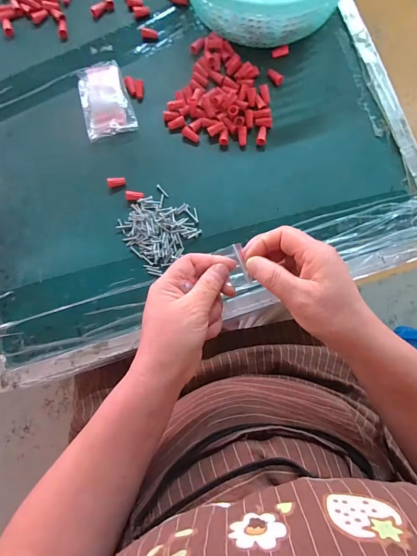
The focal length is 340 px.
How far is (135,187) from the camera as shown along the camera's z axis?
0.437 m

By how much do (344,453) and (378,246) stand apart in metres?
0.248

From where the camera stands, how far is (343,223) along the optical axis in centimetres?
42.7

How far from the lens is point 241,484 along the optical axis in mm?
256

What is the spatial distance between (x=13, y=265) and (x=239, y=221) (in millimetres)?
299

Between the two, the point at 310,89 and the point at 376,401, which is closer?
the point at 376,401

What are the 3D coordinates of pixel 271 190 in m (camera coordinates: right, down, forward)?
(0.082, -0.114, 0.435)

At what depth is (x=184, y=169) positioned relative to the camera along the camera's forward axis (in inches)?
17.48

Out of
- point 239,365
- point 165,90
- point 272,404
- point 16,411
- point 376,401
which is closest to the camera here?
point 376,401

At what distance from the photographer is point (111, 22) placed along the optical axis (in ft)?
1.578

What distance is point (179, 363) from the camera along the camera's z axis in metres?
0.277

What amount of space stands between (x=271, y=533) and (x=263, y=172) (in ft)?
1.249

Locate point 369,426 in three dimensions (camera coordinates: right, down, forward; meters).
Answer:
(0.182, 0.168, 0.381)

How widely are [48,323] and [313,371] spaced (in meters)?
0.341

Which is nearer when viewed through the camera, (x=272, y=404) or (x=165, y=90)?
(x=272, y=404)

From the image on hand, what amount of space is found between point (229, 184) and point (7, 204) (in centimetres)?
29.8

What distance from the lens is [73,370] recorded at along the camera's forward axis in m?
0.416

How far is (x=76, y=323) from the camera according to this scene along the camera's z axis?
41.8cm

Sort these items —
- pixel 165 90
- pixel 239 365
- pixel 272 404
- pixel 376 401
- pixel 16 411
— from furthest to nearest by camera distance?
pixel 16 411 > pixel 165 90 > pixel 239 365 > pixel 272 404 > pixel 376 401

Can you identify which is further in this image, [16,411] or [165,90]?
[16,411]

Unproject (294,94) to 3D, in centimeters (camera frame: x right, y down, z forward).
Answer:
(11.8, -25.1, 45.9)

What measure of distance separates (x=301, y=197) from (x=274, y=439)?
0.941ft

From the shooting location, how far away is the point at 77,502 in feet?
0.838
